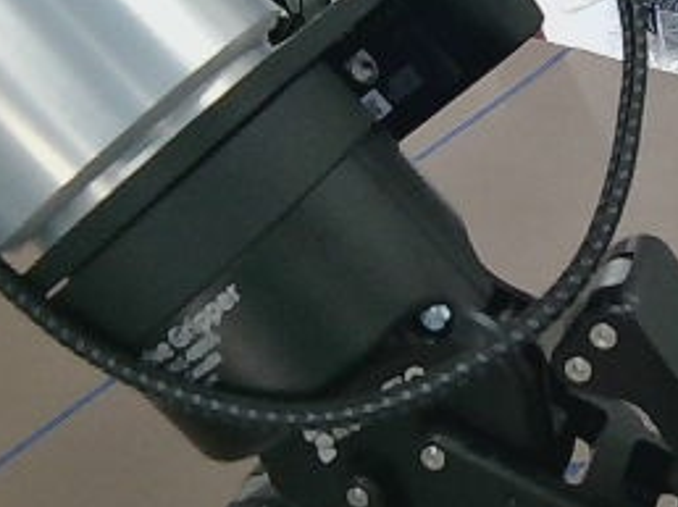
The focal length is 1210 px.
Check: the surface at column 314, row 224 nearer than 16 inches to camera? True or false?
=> true
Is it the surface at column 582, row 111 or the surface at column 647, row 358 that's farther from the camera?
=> the surface at column 582, row 111
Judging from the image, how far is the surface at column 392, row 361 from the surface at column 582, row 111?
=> 32.6 inches
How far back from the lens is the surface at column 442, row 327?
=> 10.3 inches
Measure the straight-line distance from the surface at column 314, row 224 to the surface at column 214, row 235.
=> 0.8 inches
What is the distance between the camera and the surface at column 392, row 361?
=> 10.2 inches
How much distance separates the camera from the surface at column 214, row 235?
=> 9.8 inches
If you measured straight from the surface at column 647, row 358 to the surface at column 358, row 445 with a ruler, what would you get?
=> 2.7 inches
